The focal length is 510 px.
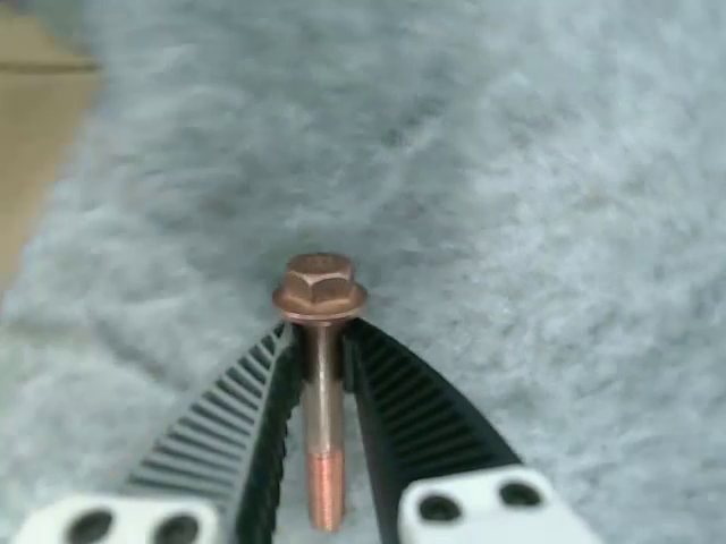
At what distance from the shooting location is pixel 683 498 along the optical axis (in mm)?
153

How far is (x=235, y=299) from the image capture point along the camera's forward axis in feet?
0.42

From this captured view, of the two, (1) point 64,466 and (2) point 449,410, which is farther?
(1) point 64,466

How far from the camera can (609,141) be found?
11.7 centimetres

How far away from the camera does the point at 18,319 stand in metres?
0.13

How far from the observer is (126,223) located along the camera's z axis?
4.83 inches

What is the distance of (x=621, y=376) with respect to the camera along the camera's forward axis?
5.37 inches

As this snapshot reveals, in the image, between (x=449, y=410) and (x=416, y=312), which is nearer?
(x=449, y=410)

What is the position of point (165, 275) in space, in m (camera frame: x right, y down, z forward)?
(-0.046, 0.001, 0.126)

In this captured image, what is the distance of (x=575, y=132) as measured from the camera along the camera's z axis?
117 mm

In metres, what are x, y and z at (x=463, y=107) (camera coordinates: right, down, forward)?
(0.024, -0.036, 0.115)

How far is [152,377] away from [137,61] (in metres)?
0.08

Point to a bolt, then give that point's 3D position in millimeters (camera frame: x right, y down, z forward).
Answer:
(321,294), at (-7, 5, 114)

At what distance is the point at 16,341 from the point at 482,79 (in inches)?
5.01

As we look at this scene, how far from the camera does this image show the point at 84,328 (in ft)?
0.42

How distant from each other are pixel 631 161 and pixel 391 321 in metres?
0.07
